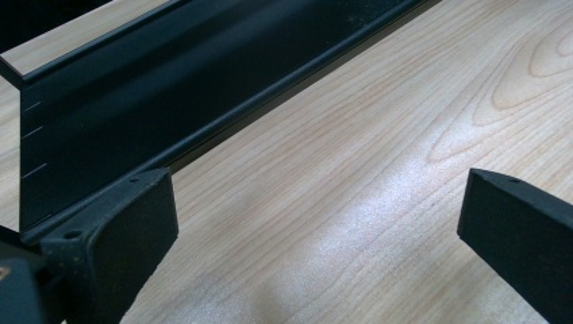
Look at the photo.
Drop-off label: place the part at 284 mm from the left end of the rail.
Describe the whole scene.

A close view looks across a pale wood-grain surface with light reflecting off it. A long black strip or channel runs diagonally across the upper left, with a few short light marks at one end. Two dark gripper fingers reach in from the lower left and the right, with nothing held between them.

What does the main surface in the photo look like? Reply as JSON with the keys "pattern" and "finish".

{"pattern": "wood grain", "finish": "slightly shiny"}

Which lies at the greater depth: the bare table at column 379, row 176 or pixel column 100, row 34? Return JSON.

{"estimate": "pixel column 100, row 34"}

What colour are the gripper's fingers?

The gripper's fingers are black or very dark grey.

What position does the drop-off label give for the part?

The label gives 284 mm from the left end of the rail.

